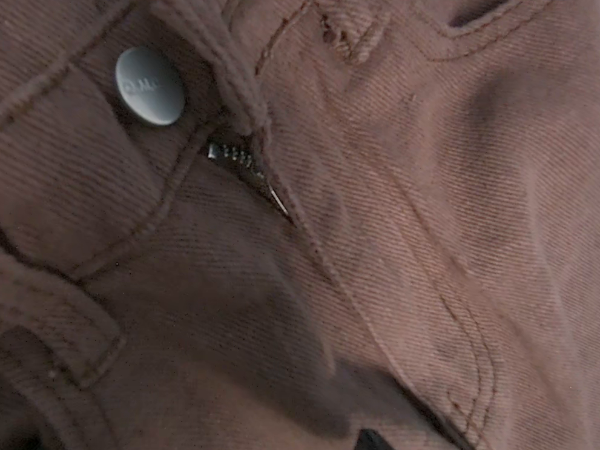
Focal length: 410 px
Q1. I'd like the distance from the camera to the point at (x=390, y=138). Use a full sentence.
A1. The distance from the camera to the point at (x=390, y=138) is 4.9 inches.

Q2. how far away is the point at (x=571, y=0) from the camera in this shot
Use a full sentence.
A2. The distance from the camera to the point at (x=571, y=0) is 6.1 inches.

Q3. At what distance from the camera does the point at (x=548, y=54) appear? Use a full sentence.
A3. The picture puts the point at (x=548, y=54) at a depth of 6.0 inches.

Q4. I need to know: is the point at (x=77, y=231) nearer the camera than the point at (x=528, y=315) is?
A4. yes

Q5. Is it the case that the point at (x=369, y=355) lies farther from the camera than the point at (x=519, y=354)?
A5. no

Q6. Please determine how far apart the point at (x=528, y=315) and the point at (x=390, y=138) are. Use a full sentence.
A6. The direct distance between the point at (x=528, y=315) and the point at (x=390, y=138) works out to 2.9 inches.

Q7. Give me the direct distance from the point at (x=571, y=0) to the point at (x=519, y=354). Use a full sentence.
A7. Measured point to point, the point at (x=571, y=0) and the point at (x=519, y=354) are 4.3 inches apart.

